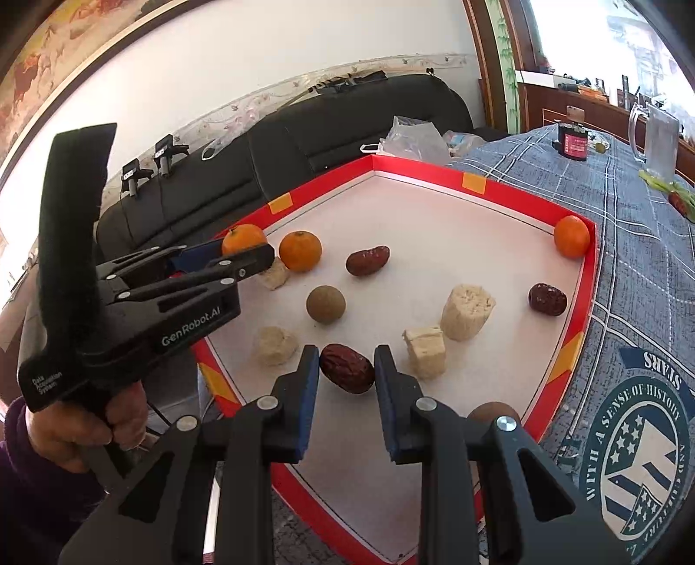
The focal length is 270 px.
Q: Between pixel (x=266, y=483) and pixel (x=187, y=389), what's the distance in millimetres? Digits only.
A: 711
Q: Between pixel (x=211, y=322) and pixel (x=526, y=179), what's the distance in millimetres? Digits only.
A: 355
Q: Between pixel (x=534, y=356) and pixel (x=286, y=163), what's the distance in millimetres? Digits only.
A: 984
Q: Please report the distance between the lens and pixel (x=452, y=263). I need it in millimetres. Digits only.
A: 179
